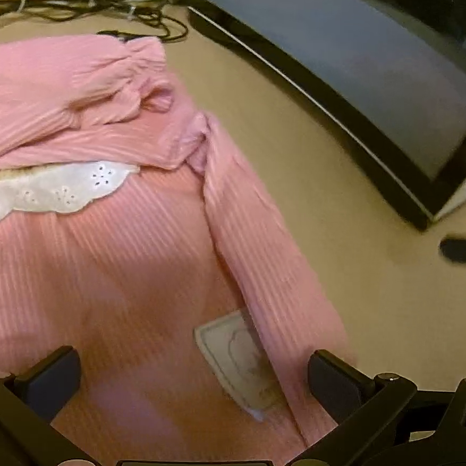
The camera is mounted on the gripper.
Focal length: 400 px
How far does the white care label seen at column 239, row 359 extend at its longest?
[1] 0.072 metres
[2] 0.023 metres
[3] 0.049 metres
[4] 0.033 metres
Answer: [3]
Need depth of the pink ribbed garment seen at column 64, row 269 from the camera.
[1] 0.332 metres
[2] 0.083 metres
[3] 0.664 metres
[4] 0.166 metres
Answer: [4]
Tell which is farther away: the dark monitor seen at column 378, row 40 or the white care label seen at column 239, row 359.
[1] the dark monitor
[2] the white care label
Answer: [1]
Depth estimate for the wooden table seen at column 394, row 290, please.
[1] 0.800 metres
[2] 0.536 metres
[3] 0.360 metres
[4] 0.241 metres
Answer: [4]
